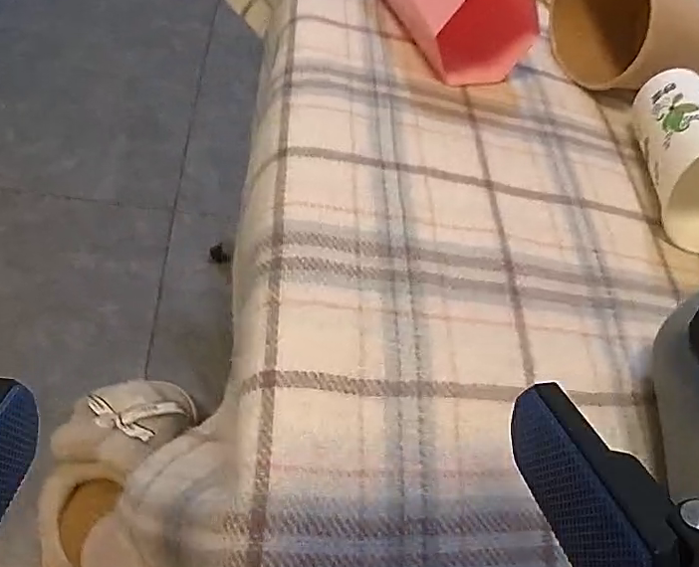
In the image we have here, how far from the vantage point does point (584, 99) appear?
33.8 centimetres

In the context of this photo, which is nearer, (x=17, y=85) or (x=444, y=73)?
(x=444, y=73)

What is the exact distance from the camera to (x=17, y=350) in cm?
68.2

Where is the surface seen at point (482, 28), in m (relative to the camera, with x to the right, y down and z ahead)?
(0.070, -0.126, 0.285)

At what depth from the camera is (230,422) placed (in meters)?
0.19

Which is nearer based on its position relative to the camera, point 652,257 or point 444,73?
point 652,257

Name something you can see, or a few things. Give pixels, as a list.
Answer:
- slipper [107, 479]

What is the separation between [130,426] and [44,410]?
19.2 centimetres

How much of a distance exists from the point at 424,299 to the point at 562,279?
6.7cm

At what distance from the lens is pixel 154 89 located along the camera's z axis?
1.01 m

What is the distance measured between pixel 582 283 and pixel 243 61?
3.290 ft

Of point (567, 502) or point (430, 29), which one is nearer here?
point (567, 502)

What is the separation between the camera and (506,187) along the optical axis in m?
0.27

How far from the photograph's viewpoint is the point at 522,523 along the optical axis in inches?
7.29

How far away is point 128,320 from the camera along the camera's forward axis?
2.464 ft

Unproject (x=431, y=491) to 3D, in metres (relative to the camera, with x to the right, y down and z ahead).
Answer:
(0.027, 0.066, 0.185)

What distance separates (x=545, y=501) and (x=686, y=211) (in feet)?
0.74

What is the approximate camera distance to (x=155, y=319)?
0.76m
